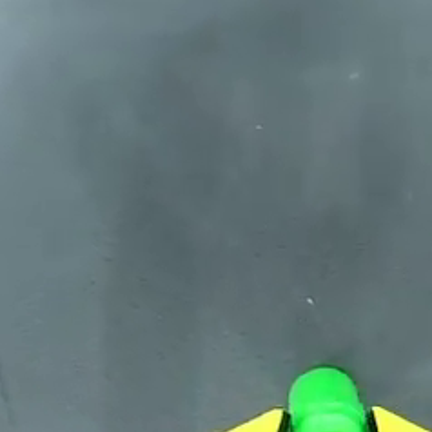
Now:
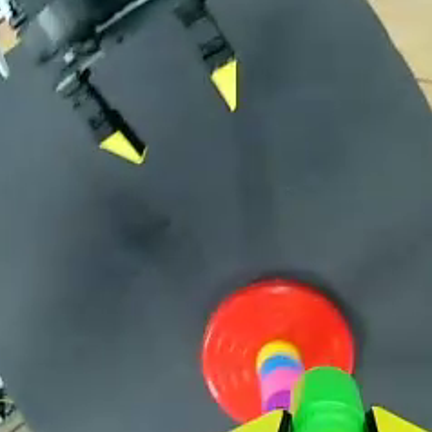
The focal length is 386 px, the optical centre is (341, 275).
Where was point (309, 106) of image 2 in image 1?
[335, 99]
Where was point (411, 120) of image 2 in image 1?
out of view
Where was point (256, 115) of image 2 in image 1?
[193, 96]
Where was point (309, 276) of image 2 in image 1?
out of view
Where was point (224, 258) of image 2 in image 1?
out of view
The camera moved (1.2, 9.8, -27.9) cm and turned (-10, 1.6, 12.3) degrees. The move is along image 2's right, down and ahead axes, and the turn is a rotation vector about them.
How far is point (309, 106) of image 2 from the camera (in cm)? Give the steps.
Match in image 1: (335, 99)
Lens distortion: too large to triangulate
Depth ≈ 42.0 cm
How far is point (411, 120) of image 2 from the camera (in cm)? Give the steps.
Match in image 1: out of view, so can't triangulate
Depth ≈ 44.5 cm
